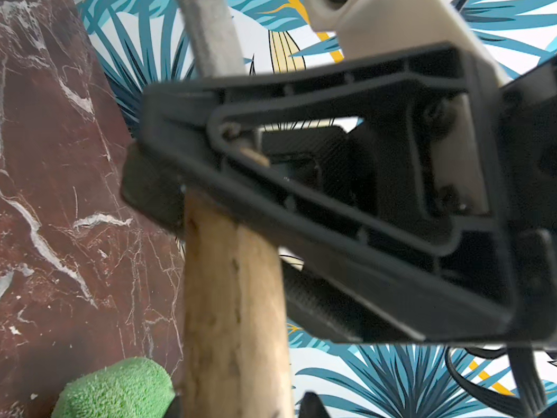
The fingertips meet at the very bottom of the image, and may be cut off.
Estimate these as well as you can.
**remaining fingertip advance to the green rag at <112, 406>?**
Roughly 0.076 meters ahead of the tips.

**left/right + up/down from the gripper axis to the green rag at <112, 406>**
Move the gripper 0.078 meters left and 0.107 meters down.

